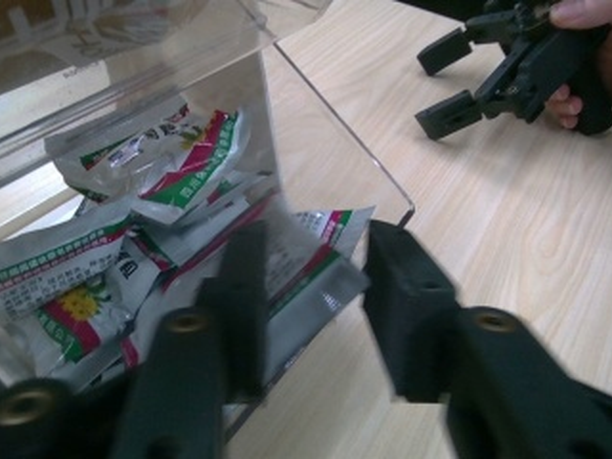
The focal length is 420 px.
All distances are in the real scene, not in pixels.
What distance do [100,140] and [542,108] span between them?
0.921 feet

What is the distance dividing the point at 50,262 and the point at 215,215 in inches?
2.84

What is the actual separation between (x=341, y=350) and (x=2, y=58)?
178mm

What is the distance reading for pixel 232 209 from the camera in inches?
7.59

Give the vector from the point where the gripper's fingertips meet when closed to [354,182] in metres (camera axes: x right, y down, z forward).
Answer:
(0.031, -0.039, 0.173)

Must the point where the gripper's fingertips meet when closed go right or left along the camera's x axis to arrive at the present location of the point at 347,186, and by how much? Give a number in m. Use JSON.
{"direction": "right", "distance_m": 0.025}

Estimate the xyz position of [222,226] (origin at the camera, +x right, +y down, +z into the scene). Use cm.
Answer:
(-3.8, -0.1, 18.4)

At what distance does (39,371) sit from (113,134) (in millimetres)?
98

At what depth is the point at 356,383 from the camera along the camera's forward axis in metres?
0.191

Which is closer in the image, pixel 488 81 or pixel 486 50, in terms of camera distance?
pixel 488 81

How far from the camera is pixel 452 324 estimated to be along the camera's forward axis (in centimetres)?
7.5

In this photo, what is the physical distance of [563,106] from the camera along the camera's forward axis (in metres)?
0.312

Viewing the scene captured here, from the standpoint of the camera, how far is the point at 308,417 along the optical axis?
0.178 m

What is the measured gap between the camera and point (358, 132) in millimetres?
317

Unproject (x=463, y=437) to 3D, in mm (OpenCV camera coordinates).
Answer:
(26, 34, 69)

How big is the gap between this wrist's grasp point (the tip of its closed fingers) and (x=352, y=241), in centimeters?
4.3

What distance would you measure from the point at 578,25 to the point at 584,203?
0.364 feet

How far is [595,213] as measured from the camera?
0.920ft

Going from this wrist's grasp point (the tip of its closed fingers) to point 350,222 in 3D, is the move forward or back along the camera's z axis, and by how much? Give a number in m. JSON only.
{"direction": "forward", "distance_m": 0.047}

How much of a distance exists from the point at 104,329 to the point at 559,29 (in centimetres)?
30.8

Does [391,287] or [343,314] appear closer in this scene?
[391,287]

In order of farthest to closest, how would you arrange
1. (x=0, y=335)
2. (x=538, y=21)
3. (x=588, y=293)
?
(x=538, y=21)
(x=588, y=293)
(x=0, y=335)

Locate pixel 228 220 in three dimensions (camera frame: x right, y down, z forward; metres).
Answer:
(-0.036, -0.004, 0.188)

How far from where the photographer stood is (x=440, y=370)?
0.081 meters

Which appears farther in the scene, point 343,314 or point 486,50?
point 486,50

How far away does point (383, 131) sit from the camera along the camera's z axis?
32.1 cm

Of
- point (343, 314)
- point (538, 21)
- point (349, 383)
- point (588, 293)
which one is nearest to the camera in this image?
point (349, 383)
